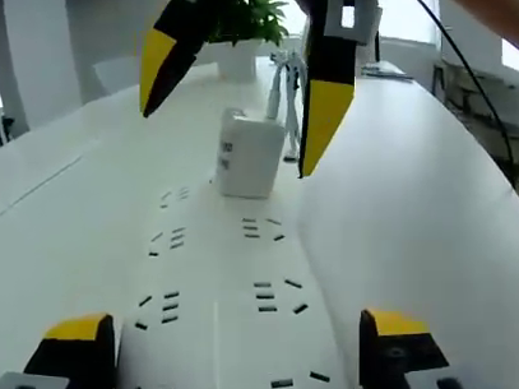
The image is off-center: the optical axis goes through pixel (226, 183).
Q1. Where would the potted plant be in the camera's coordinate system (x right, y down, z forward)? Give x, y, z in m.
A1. 0.063, -0.543, 0.693

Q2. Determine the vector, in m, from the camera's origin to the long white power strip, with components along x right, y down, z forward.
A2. -0.005, 0.049, 0.107

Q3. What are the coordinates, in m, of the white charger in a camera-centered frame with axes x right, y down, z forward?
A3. 0.011, -0.024, 0.156

